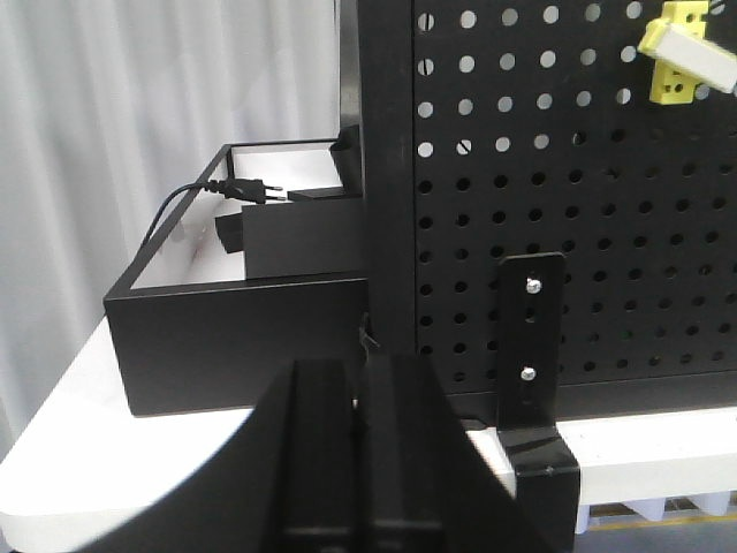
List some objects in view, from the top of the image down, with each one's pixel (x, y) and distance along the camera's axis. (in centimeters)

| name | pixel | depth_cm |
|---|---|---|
| white plastic part | [713, 65] | 20.8 |
| black pegboard | [536, 127] | 23.0 |
| black cable | [242, 189] | 47.9 |
| black open box | [189, 332] | 29.2 |
| black metal bracket | [547, 474] | 25.7 |

